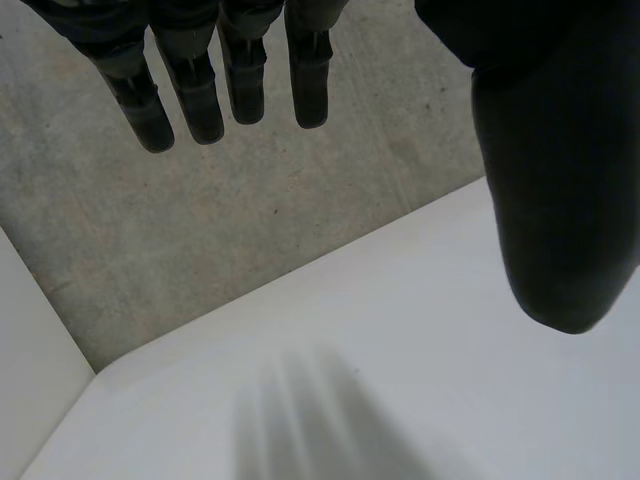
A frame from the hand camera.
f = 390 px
1. Need the closer of the surface at (98, 215) and the surface at (412, 203) to the camera.
the surface at (98, 215)
2. What's nearer the camera in this picture, the surface at (470, 383) or the surface at (115, 247)?
the surface at (470, 383)
3. Which sits in front relative to the camera, the surface at (432, 410) or the surface at (17, 175)?
the surface at (432, 410)
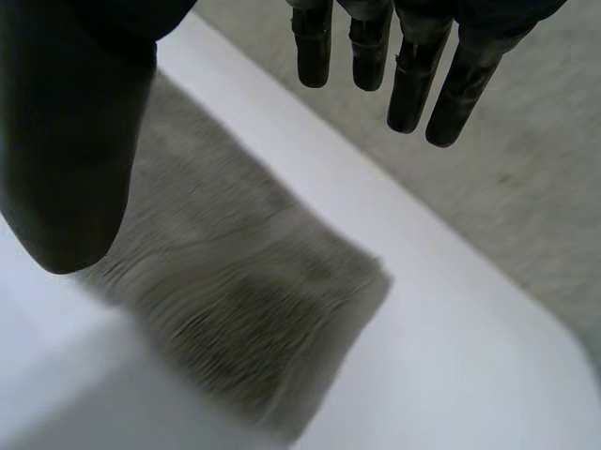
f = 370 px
4. Need the closer of the surface at (567, 268) and the surface at (412, 271) to the camera.
the surface at (412, 271)
5. What's nearer the camera in this picture, the surface at (446, 189) or the surface at (557, 400)?
the surface at (557, 400)
6. Which sits in front relative to the camera, the surface at (524, 432) or the surface at (420, 400)?
the surface at (420, 400)
